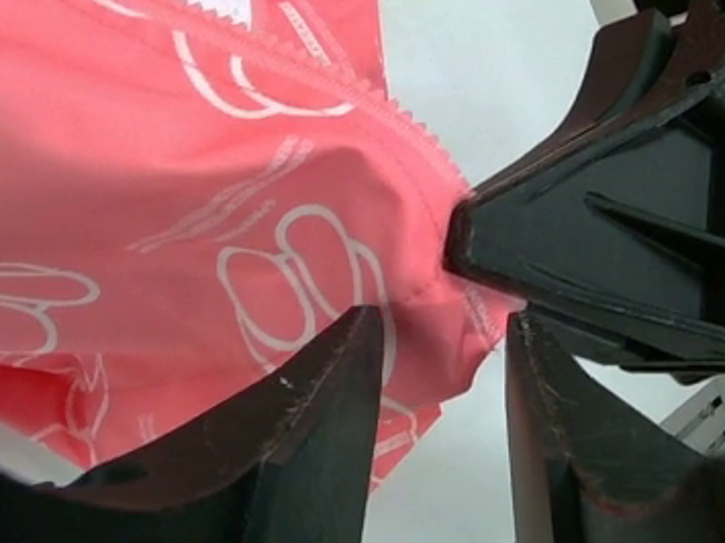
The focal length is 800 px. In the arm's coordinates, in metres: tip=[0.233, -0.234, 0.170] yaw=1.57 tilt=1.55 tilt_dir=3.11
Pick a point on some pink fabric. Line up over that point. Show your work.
Pink fabric: pixel (107, 194)
Where the gripper would land: (440, 323)
Offset right in the image ~ -0.057 m
Offset up in the image ~ 0.004 m
Image right, in the arm's axes = (cos(yaw), sin(yaw)) = (cos(1.57), sin(1.57)) = (0.001, 1.000)
Image up, in the arm's axes = (-sin(yaw), cos(yaw)) = (-1.000, 0.001)
Move = offset right * image right + offset up * image up = -0.057 * (0.001, 1.000) + 0.004 * (-1.000, 0.001) = (-0.004, -0.057) m
Target = tip + move = (0.233, -0.234) + (-0.004, -0.057) = (0.229, -0.291) m
Length of the move = sqrt((-0.004)**2 + (-0.057)**2) = 0.057 m
Lined up to begin with (within 0.02 m)? 0.057 >= 0.02, so no
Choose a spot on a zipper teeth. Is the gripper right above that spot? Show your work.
Zipper teeth: pixel (184, 15)
Where the gripper would land: (440, 323)
Offset right in the image ~ -0.063 m
Offset up in the image ~ 0.030 m
Image right, in the arm's axes = (cos(yaw), sin(yaw)) = (cos(1.57), sin(1.57)) = (0.001, 1.000)
Image up, in the arm's axes = (-sin(yaw), cos(yaw)) = (-1.000, 0.001)
Move = offset right * image right + offset up * image up = -0.063 * (0.001, 1.000) + 0.030 * (-1.000, 0.001) = (-0.030, -0.063) m
Target = tip + move = (0.233, -0.234) + (-0.030, -0.063) = (0.203, -0.297) m
Length of the move = sqrt((-0.030)**2 + (-0.063)**2) = 0.070 m
Lined up (within 0.02 m)? 0.070 >= 0.02, so no
